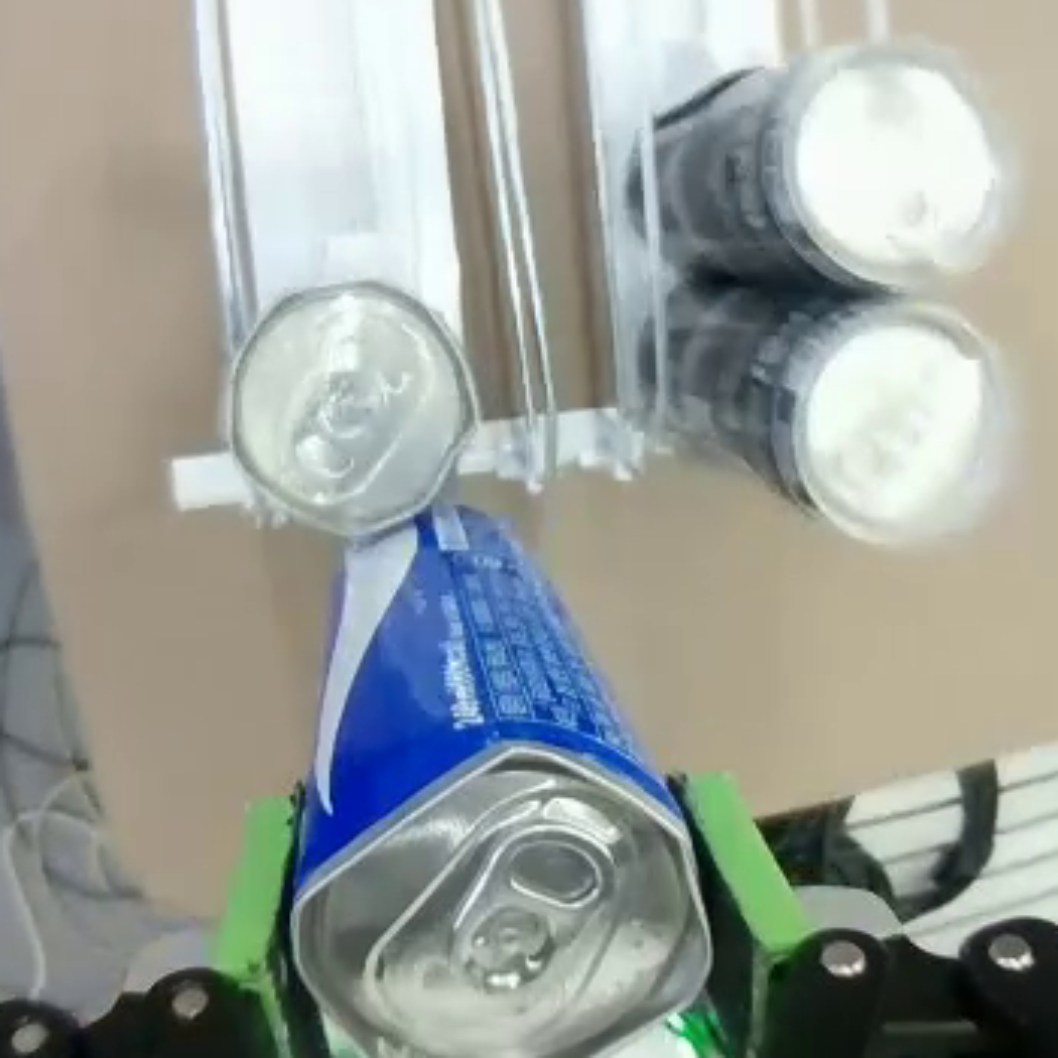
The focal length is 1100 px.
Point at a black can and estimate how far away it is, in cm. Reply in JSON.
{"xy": [863, 406], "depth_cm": 22.6}
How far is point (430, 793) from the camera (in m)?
0.12
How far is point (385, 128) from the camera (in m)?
0.34
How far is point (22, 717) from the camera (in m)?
1.31
